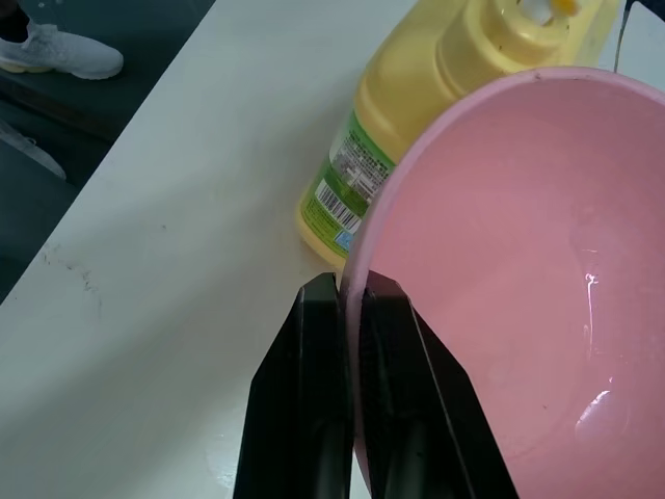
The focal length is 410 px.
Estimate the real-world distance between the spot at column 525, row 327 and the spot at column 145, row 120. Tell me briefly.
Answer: Approximately 0.253 m.
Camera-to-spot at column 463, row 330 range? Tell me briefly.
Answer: Roughly 0.137 m.
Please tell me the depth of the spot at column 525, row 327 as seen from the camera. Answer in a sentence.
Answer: The spot at column 525, row 327 sits about 0.144 m away.
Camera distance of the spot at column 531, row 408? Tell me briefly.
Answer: Looks like 0.142 m.
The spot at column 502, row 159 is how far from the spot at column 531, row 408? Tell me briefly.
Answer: Approximately 0.087 m.
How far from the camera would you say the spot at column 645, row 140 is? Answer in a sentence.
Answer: It's roughly 0.121 m from the lens.
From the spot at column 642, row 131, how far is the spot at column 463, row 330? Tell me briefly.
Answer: Best guess: 0.079 m.
